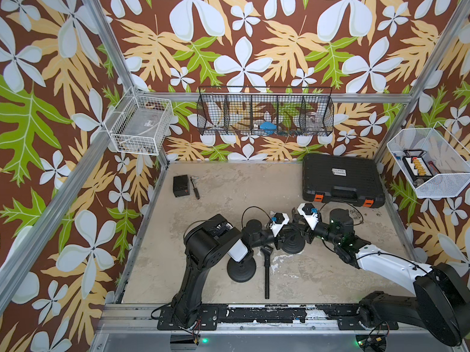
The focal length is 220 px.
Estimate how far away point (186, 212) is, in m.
1.034
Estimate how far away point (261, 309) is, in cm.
78.7
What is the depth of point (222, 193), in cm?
110.8
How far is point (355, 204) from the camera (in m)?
1.026
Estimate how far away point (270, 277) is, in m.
0.851
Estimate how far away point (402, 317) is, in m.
0.549
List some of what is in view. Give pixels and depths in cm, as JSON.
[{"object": "small ratchet screwdriver", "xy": [192, 178], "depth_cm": 113.5}, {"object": "small black box", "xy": [181, 186], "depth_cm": 107.7}, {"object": "black plastic tool case", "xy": [338, 177], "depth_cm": 107.6}]
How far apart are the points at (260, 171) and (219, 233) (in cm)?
63.3
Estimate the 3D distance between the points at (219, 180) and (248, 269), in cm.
49.3
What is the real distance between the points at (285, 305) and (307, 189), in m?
0.488
